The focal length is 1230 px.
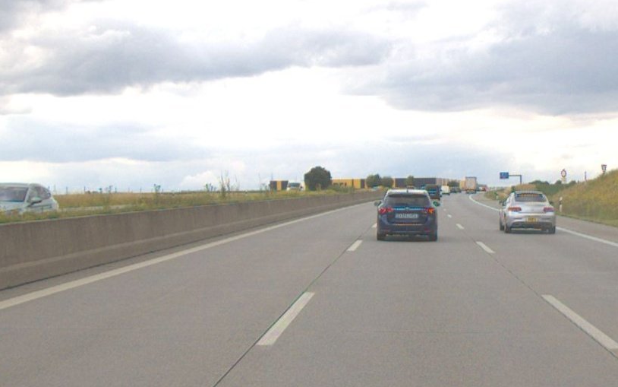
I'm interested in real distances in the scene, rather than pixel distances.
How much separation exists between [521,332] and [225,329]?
10.5ft

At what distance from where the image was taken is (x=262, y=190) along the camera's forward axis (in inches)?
2055

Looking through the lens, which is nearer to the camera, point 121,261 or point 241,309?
point 241,309

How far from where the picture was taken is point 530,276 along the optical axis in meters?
21.4

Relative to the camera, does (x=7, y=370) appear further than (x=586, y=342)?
No

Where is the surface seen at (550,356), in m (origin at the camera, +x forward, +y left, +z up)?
(11.13, -2.21, -1.43)

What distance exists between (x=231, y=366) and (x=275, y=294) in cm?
695

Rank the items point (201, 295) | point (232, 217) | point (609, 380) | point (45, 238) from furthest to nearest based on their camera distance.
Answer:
point (232, 217) > point (45, 238) > point (201, 295) > point (609, 380)

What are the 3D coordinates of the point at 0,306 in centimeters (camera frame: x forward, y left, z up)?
(1605, 389, -136)

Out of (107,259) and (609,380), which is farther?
(107,259)

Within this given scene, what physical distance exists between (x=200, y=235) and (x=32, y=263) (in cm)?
1479

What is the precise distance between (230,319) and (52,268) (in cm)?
698

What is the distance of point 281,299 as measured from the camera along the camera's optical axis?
1688cm

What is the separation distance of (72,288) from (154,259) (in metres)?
7.38

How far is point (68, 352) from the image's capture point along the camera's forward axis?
1157 centimetres

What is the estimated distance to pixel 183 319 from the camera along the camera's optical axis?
14.4m

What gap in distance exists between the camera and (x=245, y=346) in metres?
12.0

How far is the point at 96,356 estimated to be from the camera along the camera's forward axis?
37.2ft

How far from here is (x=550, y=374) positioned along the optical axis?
398 inches

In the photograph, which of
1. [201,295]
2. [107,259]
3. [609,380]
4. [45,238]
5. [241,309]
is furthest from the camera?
[107,259]

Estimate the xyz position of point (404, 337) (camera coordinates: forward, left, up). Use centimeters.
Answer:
(1258, -98, -141)

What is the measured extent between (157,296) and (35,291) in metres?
2.11

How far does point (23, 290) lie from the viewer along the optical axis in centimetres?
1837
